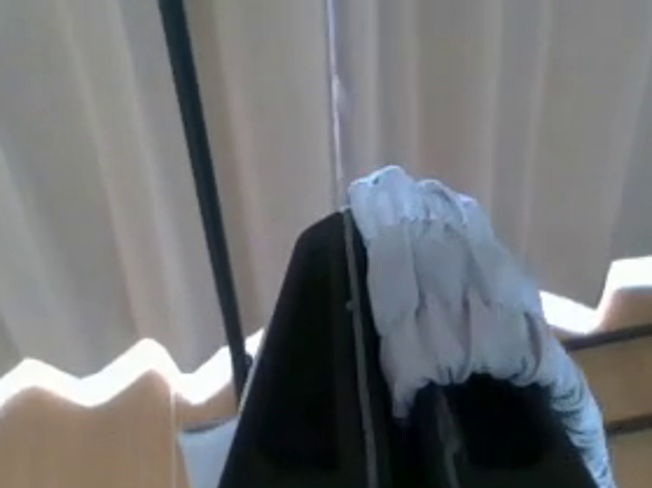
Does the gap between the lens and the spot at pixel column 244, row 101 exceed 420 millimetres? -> yes
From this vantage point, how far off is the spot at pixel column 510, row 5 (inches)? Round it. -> around 33 inches
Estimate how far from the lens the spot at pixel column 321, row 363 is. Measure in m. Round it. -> around 0.08 metres
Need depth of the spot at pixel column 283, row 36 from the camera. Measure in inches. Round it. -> around 33 inches
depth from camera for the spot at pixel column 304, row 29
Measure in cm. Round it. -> around 82 centimetres
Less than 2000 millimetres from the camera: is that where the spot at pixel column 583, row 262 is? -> yes
